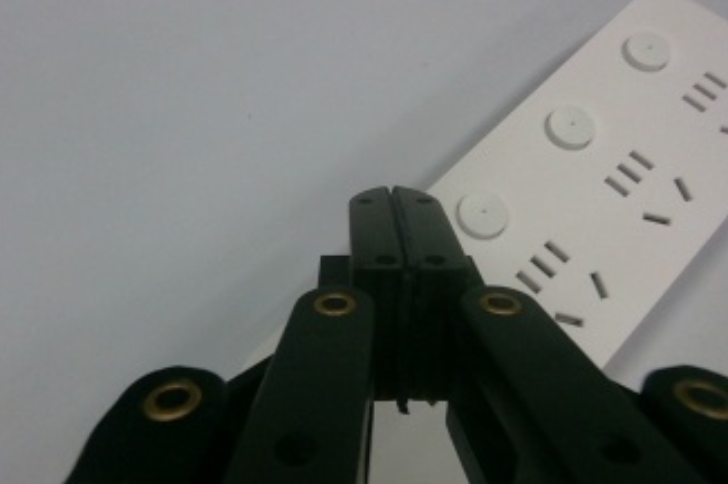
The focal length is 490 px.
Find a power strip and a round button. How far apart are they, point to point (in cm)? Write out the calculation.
Power strip: pixel (588, 198), depth: about 14.7 cm
Round button: pixel (644, 45), depth: about 16.3 cm
Difference across the image: about 6.0 cm
Depth difference = 16.3 - 14.7 = 1.6 cm
Total distance = sqrt(difference across the image^2 + depth difference^2) = sqrt(6.0^2 + 1.6^2) = 6.2 cm
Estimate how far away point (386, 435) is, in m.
0.121
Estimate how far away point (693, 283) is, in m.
0.166
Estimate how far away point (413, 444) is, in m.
0.120
